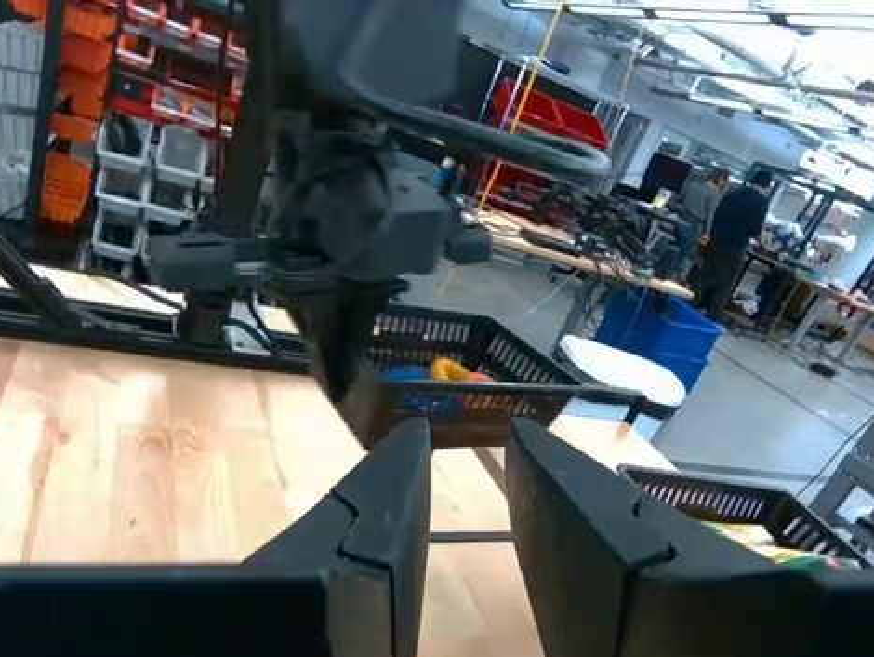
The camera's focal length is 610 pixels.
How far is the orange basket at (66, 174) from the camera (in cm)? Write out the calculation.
Actual size ≈ 25.6 cm
Edges: (63, 221), (70, 156)
Size in pixels = √((70 − 63)² + (221 − 156)²) = 65 px
Distance from the camera = focal length × actual size ÷ size in pixels = 610 × 25.6 ÷ 65 = 240.2 cm
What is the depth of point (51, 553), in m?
0.404
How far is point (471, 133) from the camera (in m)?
0.236
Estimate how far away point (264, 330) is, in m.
0.738
